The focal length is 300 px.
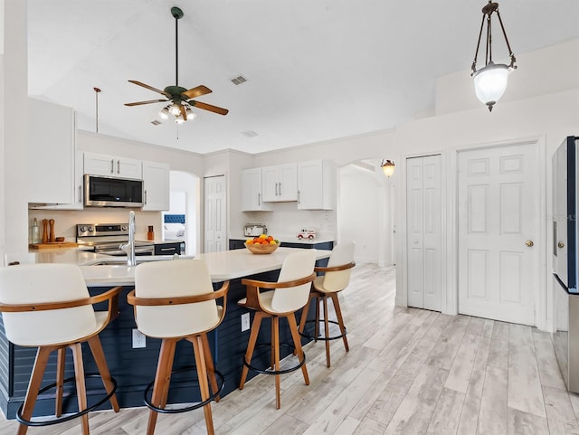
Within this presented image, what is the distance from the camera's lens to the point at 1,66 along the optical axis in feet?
6.72

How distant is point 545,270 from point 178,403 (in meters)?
3.71

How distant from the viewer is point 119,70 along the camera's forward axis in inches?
189

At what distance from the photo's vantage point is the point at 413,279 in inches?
158

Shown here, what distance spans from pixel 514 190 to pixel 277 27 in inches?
132

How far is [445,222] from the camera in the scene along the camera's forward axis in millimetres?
3730

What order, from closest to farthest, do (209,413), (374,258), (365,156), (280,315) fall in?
(209,413), (280,315), (365,156), (374,258)

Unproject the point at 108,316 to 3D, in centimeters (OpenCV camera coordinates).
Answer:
(-103, 56, 170)

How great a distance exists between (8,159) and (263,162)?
4.37 m

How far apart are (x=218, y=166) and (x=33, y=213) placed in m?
2.96

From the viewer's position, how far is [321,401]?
6.55 feet

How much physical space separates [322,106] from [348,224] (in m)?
4.06

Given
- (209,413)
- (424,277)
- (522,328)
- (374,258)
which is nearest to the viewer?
(209,413)

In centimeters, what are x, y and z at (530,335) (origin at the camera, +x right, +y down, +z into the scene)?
(248, 121, 308)

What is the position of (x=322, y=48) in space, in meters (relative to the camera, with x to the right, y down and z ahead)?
(0.43, -2.18, 3.86)

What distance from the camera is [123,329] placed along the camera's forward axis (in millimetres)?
1897

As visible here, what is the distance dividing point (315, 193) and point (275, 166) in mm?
985

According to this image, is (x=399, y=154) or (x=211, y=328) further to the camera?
(x=399, y=154)

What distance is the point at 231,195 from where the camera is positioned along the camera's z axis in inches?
229

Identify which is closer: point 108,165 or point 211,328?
point 211,328

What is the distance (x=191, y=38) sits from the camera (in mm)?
3988

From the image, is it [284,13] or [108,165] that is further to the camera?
[108,165]

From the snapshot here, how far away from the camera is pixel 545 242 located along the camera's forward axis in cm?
319
